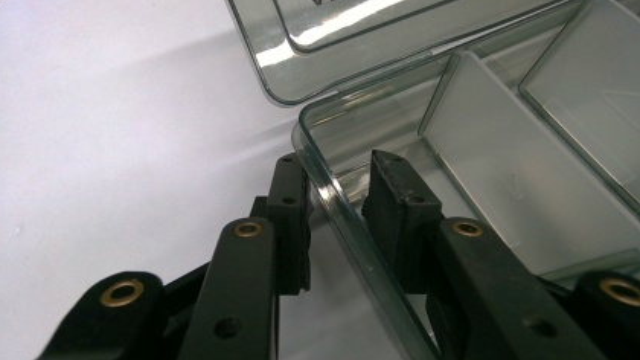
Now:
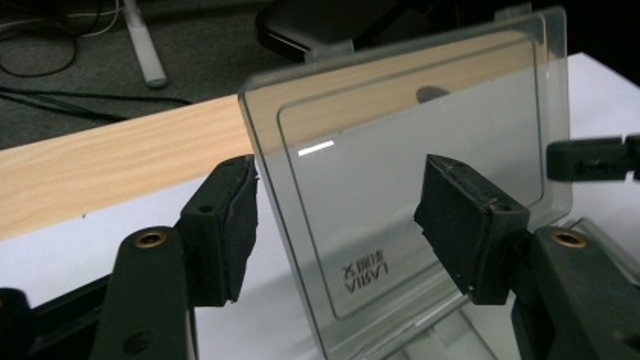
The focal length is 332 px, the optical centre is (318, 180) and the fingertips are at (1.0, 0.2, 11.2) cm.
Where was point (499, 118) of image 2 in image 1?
out of view
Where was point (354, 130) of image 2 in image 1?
out of view
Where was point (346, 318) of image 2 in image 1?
[313, 49]
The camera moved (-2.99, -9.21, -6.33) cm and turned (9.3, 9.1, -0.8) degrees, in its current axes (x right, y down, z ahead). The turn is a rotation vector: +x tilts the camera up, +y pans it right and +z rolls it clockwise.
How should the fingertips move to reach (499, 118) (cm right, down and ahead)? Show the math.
Match in image 1: out of view, so can't triangulate
Depth ≈ 19.8 cm
Right of the camera = (x - centre x) * depth / focal length = (499 - 318) * 19.8 / 332 = 10.8 cm
Down from the camera = (y - centre y) * depth / focal length = (118 - 180) * 19.8 / 332 = -3.7 cm
Offset = (right, down, depth) - fingertips = (10.8, -3.7, 19.8) - (1.0, 0.2, 11.2) = (9.8, -3.9, 8.6) cm
Between the fingers? no
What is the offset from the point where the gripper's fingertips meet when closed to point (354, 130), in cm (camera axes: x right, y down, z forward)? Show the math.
Match in image 1: out of view, so can't triangulate
Depth ≈ 15.4 cm
Right of the camera = (x - centre x) * depth / focal length = (354 - 318) * 15.4 / 332 = 1.7 cm
Down from the camera = (y - centre y) * depth / focal length = (130 - 180) * 15.4 / 332 = -2.3 cm
Offset = (right, down, depth) - fingertips = (1.7, -2.3, 15.4) - (1.0, 0.2, 11.2) = (0.7, -2.5, 4.2) cm
Between the fingers? no
